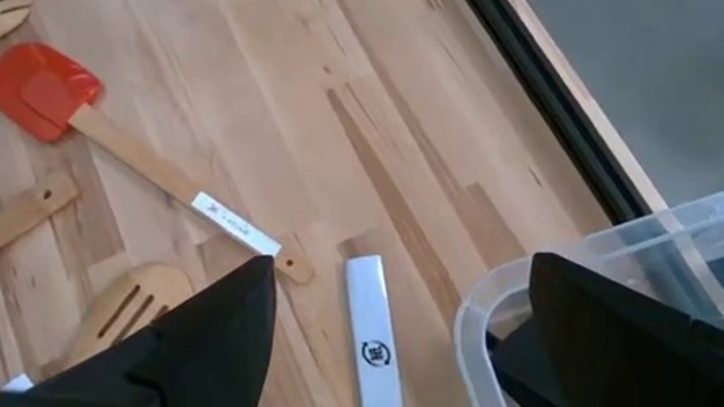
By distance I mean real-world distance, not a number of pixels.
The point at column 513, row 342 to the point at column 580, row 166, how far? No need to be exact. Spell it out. Fifteen centimetres.
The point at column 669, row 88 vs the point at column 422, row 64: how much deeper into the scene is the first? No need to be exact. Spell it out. Ninety-one centimetres.
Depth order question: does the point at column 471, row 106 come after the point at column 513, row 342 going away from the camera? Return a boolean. True
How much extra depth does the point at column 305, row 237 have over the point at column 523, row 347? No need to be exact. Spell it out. Six centimetres.
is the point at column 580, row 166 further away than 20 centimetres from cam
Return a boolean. True
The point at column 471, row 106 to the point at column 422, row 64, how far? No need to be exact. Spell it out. Five centimetres.
